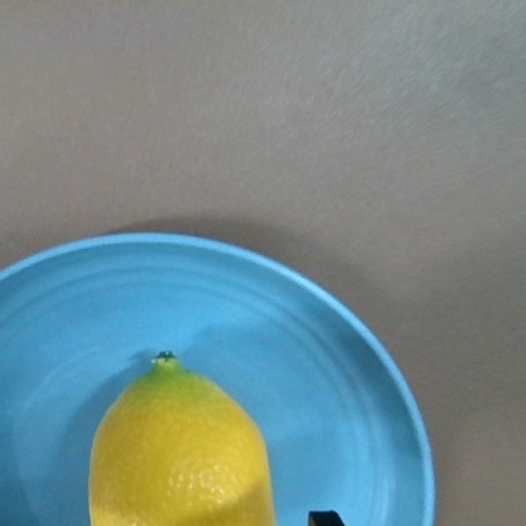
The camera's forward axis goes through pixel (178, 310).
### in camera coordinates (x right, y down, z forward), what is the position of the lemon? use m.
(0.000, 0.048, 0.166)

